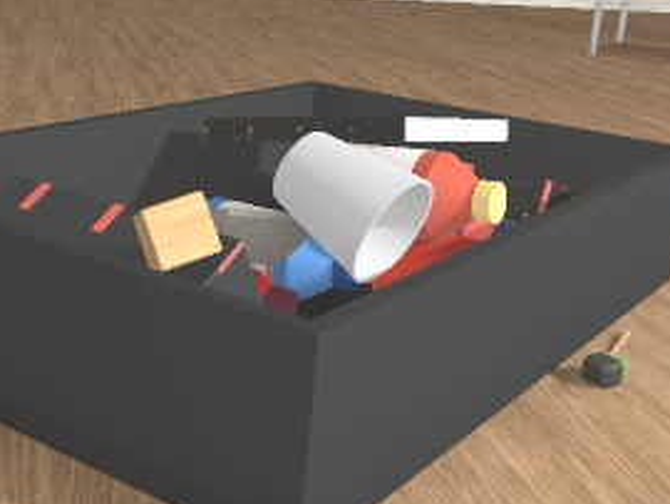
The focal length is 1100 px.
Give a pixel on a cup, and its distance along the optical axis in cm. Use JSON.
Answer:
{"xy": [351, 202], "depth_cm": 71.6}

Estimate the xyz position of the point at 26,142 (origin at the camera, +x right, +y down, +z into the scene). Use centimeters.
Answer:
(-23.9, -8.5, 83.0)

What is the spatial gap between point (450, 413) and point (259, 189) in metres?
0.519

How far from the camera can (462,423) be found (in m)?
0.666

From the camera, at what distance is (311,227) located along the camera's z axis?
0.743m

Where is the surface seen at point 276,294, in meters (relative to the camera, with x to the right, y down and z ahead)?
(-0.042, 0.030, 0.777)

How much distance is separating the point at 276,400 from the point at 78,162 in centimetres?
43.9

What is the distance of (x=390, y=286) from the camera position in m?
0.561

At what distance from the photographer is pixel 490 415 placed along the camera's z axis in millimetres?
703

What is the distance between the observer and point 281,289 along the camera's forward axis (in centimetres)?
78.1

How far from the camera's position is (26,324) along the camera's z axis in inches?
23.55

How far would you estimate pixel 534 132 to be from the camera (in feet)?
3.427

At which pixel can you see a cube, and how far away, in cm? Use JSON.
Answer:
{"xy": [177, 232], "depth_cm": 64.4}

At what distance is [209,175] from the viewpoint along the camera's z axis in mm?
1041

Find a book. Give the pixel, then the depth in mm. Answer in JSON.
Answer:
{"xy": [358, 130], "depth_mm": 846}

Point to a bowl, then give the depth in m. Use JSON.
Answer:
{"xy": [261, 232], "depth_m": 0.760}

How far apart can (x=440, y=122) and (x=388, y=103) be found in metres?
0.269
